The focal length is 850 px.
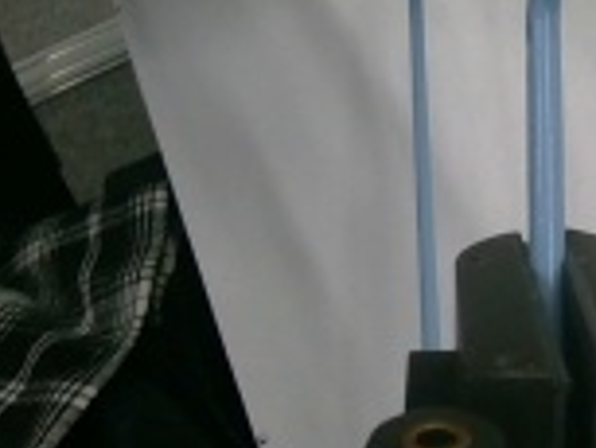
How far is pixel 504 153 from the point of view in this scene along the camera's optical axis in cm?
27.6

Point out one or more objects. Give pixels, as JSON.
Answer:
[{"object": "hanger", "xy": [543, 52]}]

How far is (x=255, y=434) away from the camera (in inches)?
10.02

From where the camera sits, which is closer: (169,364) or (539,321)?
(539,321)

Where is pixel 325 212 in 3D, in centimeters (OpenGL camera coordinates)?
(1.0, 0.4, -28.7)

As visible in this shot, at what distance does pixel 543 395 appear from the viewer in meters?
0.075

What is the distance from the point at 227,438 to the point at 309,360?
1.92 inches

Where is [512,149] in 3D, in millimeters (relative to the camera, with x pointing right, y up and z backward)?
(71, 25, -276)

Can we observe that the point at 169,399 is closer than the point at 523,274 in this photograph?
No

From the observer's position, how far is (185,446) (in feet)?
0.979

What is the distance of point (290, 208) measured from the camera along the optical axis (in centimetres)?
29.2

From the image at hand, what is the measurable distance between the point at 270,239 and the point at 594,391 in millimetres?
216

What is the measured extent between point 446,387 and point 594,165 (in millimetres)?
201

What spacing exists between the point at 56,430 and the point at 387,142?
145 mm

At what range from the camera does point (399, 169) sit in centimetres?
28.7

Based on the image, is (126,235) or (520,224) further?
(126,235)

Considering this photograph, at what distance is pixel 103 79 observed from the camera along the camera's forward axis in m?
1.312

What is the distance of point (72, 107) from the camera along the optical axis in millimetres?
1308
